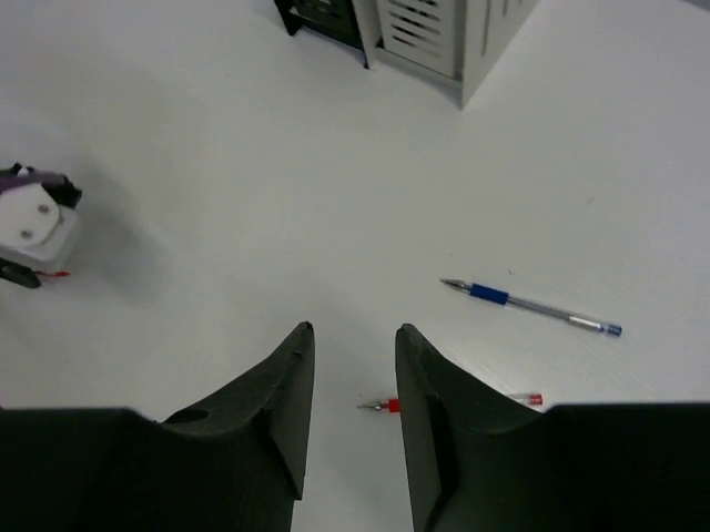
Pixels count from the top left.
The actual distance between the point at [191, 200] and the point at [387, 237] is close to 204 millimeters.
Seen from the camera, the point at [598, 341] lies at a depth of 327 millimeters.
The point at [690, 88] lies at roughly 372 millimeters from the camera.
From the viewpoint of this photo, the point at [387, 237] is 383 millimeters away.
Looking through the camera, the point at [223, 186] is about 431 millimeters away.
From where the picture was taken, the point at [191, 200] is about 434 millimeters away.
